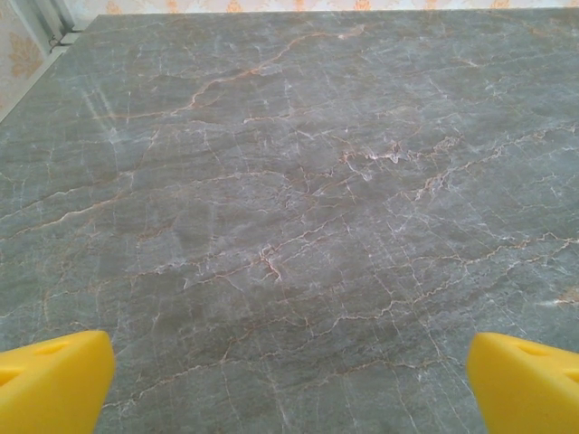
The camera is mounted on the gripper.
Pixel 548,408 lies at roughly 6.9 cm from the camera.
Relative to the camera, pixel 564,89 sits at a depth of 26.7 cm.
The range from the camera to pixel 560,391 is 6.6 cm.
Comparing pixel 404,286 and pixel 432,152, the more distant object is pixel 432,152.
Seen from the camera, pixel 289,113 lies at a depth of 26.7 cm.
A straight line from pixel 564,89 to pixel 175,174 would be 29.4 cm long.
Pixel 560,391 and pixel 404,286 are 11.3 cm apart.
